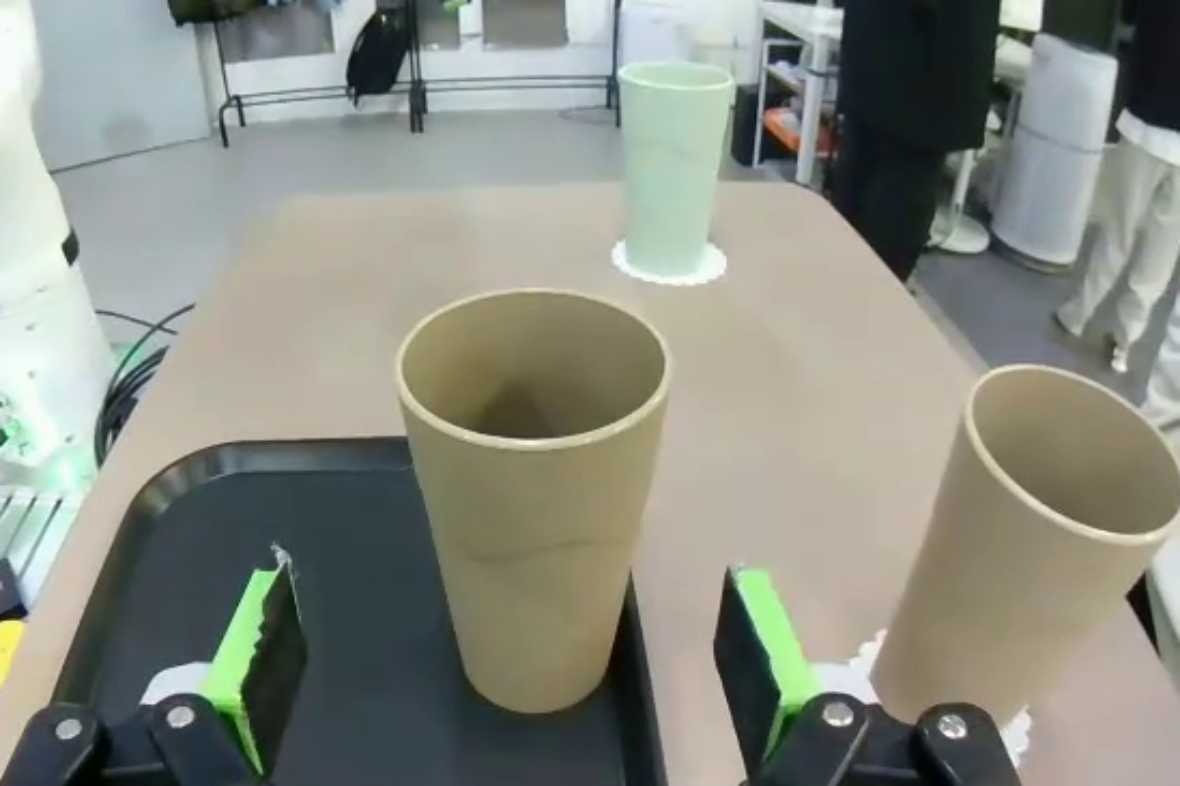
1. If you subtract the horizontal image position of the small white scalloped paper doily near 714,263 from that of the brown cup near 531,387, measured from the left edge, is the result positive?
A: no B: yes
A
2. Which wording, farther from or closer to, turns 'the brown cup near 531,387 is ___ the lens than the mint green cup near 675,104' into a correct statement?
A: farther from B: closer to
B
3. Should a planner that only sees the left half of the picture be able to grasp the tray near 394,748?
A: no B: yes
B
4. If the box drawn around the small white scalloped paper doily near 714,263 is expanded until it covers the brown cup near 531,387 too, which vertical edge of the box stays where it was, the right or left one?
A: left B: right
B
